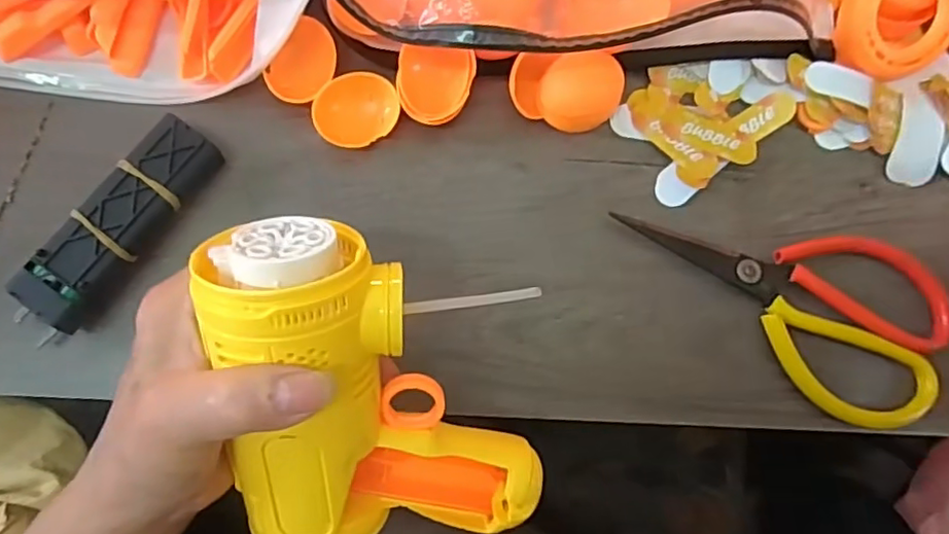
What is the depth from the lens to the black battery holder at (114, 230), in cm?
29.3
